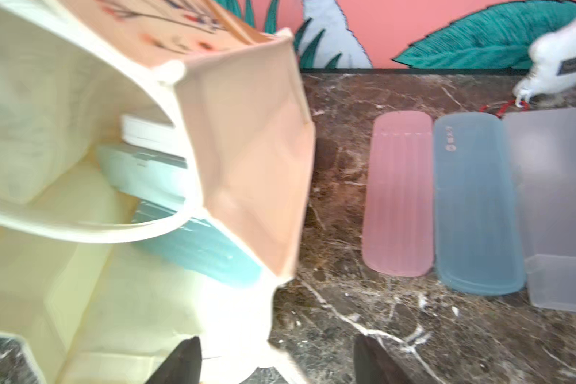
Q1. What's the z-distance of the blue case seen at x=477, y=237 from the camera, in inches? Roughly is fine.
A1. 10 inches.

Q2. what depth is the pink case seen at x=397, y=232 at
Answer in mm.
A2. 287 millimetres.

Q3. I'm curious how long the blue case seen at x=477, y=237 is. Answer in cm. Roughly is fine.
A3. 22 centimetres.

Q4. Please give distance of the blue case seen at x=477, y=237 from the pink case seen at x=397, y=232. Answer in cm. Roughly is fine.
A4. 8 centimetres.

